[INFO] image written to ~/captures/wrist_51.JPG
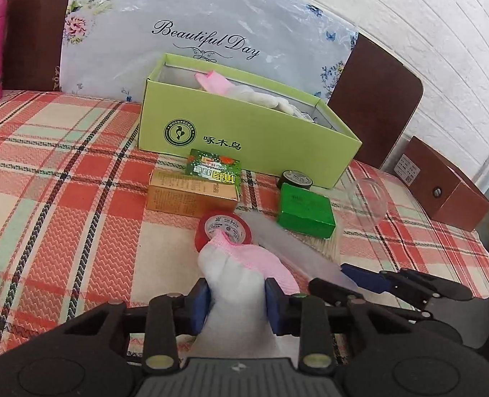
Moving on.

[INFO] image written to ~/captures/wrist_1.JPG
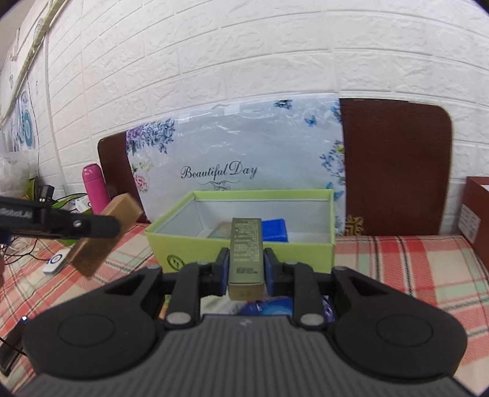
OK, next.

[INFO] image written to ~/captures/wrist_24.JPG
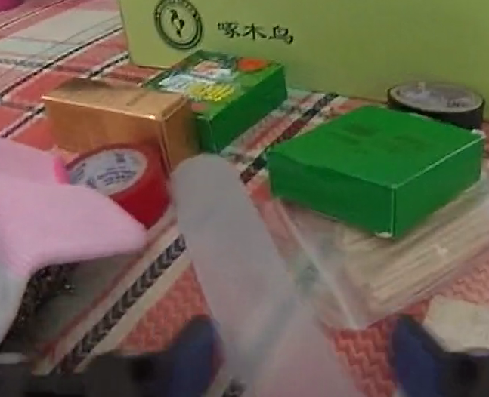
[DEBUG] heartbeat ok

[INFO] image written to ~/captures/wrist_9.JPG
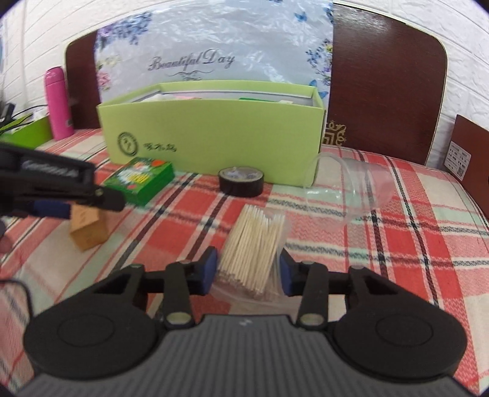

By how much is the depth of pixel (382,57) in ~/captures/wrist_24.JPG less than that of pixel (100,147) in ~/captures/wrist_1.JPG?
29.9 cm
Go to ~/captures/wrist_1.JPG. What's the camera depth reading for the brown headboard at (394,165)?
Around 31.8 cm
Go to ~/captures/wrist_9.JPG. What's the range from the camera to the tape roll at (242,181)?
Around 21.9 cm
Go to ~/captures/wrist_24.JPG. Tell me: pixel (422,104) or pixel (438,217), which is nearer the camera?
Pixel (438,217)
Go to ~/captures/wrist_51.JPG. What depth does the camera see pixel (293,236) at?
Around 26.3 cm
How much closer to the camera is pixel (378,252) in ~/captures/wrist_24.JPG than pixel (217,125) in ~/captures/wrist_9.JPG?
3.5 cm
